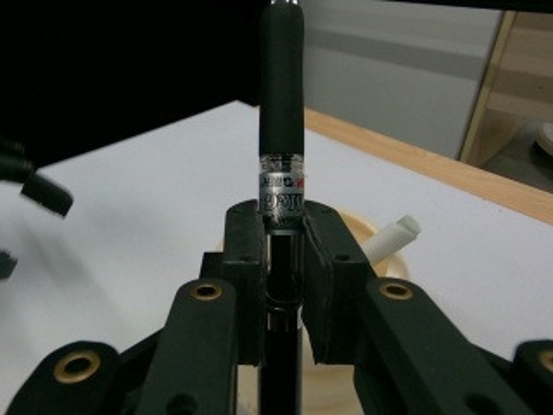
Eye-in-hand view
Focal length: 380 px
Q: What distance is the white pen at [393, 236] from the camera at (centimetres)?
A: About 18.0 cm
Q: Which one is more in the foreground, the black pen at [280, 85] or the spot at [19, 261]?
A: The black pen at [280, 85]
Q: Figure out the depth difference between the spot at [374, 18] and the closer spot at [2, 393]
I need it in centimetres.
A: About 125.0 cm
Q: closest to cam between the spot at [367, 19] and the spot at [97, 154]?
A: The spot at [97, 154]
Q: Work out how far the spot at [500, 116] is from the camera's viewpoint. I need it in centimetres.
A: About 153.2 cm
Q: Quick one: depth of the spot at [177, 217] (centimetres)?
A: About 37.7 cm
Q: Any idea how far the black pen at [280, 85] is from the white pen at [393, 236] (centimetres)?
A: About 10.7 cm
